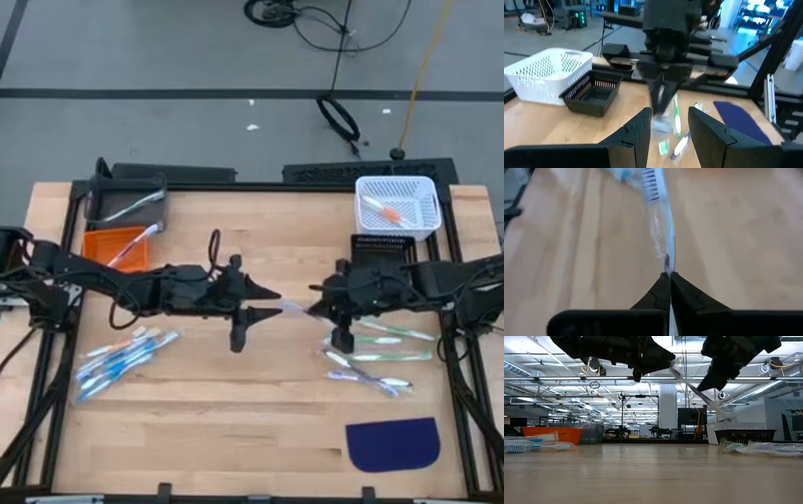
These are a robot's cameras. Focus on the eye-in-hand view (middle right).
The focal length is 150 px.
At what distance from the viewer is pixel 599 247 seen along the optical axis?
0.981ft

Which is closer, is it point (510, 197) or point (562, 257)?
point (562, 257)

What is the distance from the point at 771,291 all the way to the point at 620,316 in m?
0.27

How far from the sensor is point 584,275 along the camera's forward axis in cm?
27.0

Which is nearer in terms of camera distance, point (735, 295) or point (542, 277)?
point (735, 295)

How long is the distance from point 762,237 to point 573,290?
1.146 ft

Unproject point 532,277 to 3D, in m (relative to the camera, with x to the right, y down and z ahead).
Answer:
(-0.226, 0.046, 0.278)

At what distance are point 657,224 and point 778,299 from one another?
0.23 meters

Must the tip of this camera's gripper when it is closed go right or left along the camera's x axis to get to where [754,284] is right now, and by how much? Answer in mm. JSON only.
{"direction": "right", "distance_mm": 147}

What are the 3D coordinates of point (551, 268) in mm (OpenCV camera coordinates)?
(-196, 30, 285)

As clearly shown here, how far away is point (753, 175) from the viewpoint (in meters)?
0.36

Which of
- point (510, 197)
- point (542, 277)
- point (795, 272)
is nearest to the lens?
point (795, 272)

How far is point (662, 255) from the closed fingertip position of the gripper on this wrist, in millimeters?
167

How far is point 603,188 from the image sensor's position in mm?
394

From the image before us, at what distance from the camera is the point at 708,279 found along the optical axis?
0.806 ft

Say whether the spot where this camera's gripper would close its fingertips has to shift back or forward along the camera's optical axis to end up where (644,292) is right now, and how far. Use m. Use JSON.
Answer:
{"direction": "forward", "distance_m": 0.135}

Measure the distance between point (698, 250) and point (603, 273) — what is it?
0.580 feet

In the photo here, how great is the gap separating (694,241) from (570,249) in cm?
24.7

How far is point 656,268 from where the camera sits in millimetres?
265

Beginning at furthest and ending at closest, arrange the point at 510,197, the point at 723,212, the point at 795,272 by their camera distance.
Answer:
1. the point at 510,197
2. the point at 723,212
3. the point at 795,272

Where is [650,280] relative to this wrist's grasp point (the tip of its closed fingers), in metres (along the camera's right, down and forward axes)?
(-0.017, 0.028, 0.145)

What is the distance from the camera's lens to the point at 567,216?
0.35m

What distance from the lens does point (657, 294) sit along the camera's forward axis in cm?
7.1

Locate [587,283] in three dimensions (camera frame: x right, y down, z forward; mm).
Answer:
(-117, 53, 262)

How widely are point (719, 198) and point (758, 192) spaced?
0.09 meters

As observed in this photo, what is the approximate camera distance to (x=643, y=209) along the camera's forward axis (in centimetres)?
34.1
